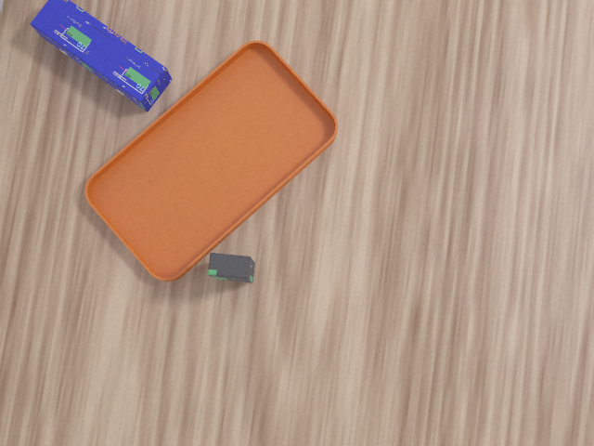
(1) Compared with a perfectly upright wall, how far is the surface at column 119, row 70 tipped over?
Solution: 90°
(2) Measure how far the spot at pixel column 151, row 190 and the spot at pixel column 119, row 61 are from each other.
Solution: 0.09 m
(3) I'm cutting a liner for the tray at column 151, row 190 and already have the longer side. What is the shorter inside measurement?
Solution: 0.09 m
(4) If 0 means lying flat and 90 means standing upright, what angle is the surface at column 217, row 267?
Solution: 0°
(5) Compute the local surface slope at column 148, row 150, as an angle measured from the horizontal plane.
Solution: 0°
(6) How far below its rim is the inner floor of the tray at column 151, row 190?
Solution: 0.01 m
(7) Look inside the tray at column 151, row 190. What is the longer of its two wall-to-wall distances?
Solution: 0.17 m
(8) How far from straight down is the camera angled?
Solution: 7°
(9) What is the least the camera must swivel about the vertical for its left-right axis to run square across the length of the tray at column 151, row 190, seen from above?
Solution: 49°
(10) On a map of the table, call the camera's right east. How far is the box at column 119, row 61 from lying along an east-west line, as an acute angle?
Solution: 35°
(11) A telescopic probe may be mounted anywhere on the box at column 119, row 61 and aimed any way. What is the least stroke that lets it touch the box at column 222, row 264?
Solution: 0.12 m
